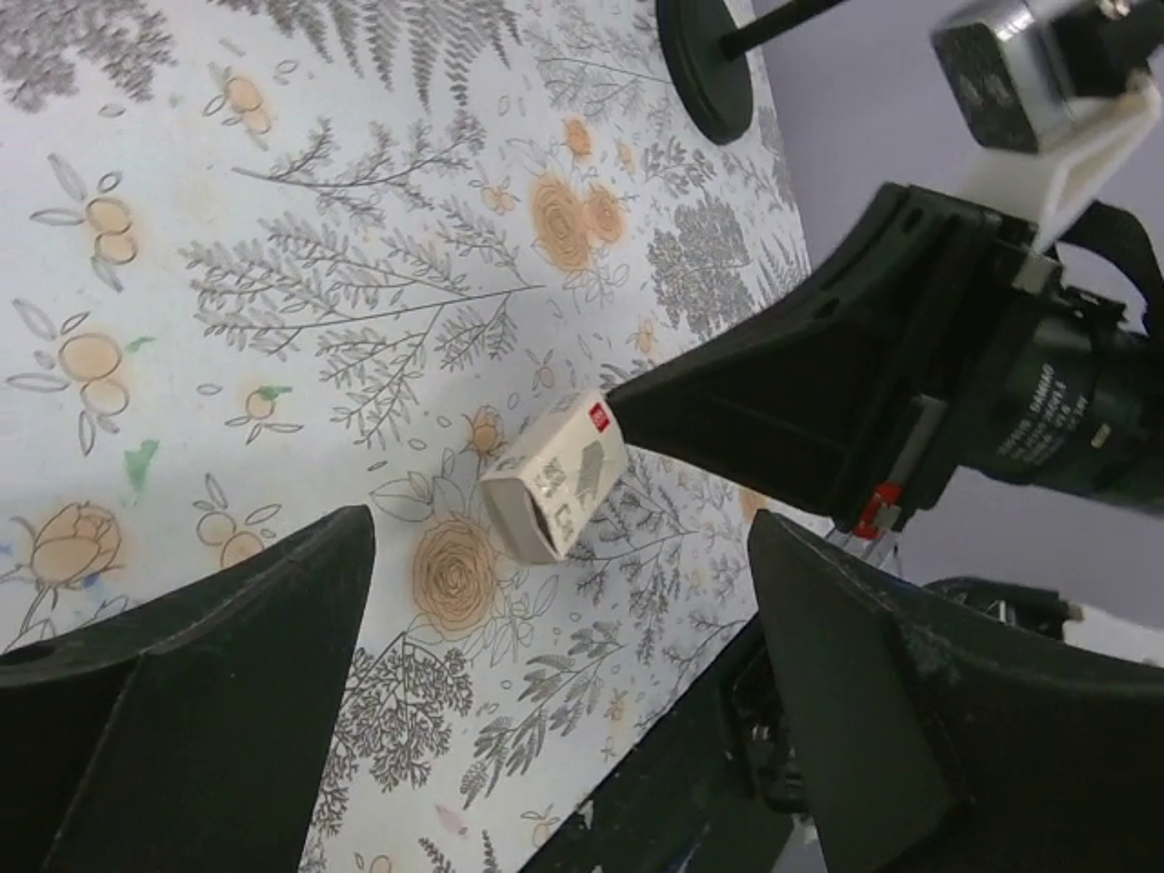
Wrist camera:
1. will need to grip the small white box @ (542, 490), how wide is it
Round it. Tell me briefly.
0.03 m wide.
